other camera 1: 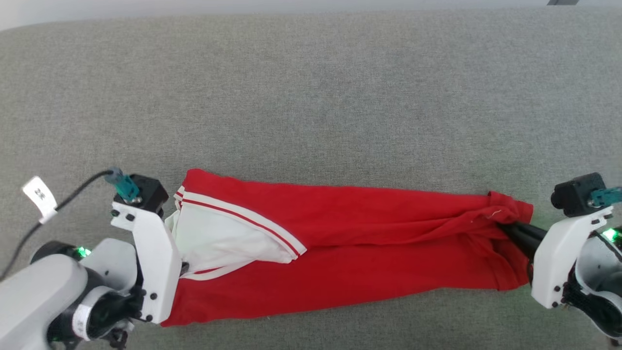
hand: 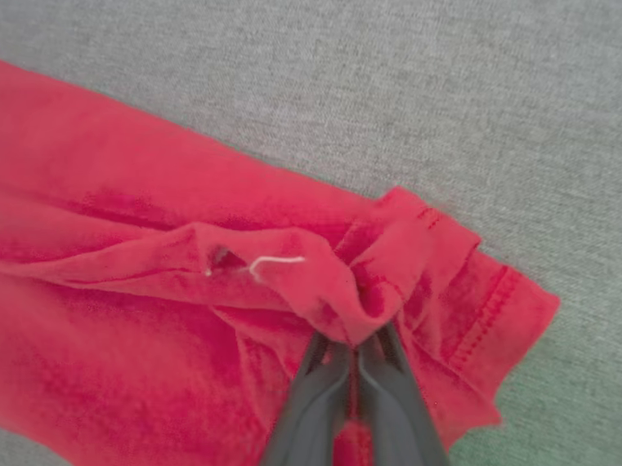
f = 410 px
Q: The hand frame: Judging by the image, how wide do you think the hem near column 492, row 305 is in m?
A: 0.017 metres.
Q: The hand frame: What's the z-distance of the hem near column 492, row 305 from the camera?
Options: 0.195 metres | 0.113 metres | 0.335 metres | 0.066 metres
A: 0.113 metres
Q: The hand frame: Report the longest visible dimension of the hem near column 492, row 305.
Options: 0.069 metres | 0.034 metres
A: 0.034 metres
